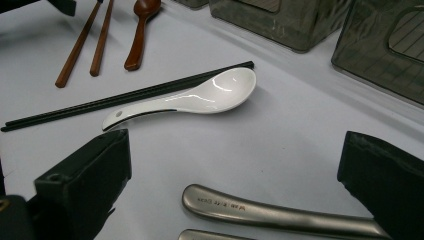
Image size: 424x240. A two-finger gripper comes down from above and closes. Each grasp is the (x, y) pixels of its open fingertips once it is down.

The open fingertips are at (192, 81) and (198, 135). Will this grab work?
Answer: Yes

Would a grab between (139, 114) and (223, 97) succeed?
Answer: No

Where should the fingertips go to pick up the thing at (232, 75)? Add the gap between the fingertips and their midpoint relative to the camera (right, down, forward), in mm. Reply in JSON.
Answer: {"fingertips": [[178, 128], [181, 89]], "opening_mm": 44, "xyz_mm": [-26, -11, 185]}

